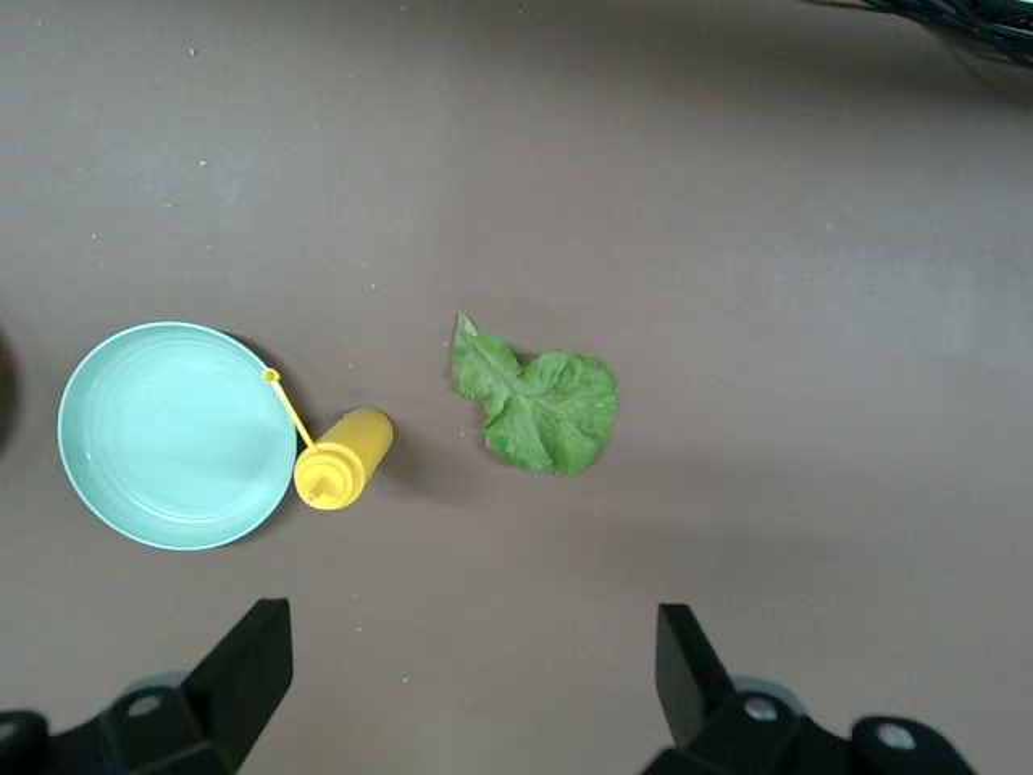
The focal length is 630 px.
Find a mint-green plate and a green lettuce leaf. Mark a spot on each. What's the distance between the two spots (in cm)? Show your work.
Mint-green plate: at (178, 439), depth ~ 54.8 cm
Green lettuce leaf: at (551, 407), depth ~ 55.7 cm
Gap in the image plane ~ 33.0 cm
Depth gap = 55.7 - 54.8 = 0.9 cm
Distance = sqrt(gap in the image plane**2 + depth gap**2) = sqrt(33.0**2 + 0.9**2) = 33.0 cm
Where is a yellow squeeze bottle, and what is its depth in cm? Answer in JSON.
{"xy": [334, 467], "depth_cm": 40.7}
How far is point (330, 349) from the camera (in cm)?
54.8
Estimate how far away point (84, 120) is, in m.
0.513
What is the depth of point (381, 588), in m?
0.581
